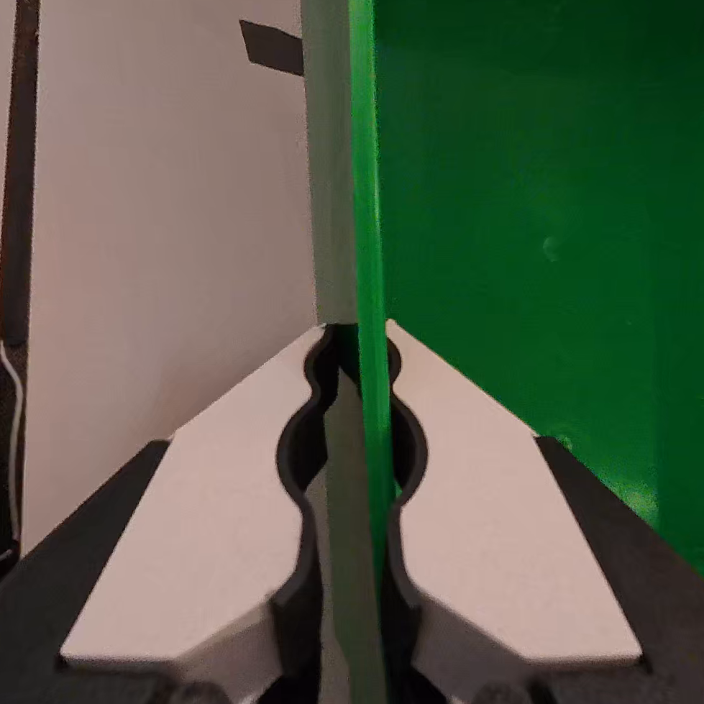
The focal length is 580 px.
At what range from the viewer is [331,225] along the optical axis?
0.469ft

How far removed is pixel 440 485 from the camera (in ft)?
0.277

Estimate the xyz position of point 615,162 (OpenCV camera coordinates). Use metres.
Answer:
(0.102, -0.072, 0.228)

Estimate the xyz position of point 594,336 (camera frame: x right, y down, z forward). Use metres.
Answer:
(0.091, -0.005, 0.218)

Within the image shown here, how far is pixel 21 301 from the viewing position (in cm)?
30.7

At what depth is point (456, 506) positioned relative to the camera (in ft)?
0.264

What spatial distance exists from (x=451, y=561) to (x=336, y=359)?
0.065 meters

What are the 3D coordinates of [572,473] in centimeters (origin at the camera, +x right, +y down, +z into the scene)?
(3.4, 1.9, 8.7)

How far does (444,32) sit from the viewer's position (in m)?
0.215

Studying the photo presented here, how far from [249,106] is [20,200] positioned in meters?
0.180

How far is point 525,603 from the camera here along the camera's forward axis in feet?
0.219

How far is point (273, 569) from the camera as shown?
0.234 feet

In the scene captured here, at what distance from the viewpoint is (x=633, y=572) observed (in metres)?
0.071

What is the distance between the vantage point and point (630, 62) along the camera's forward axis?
23.4 cm
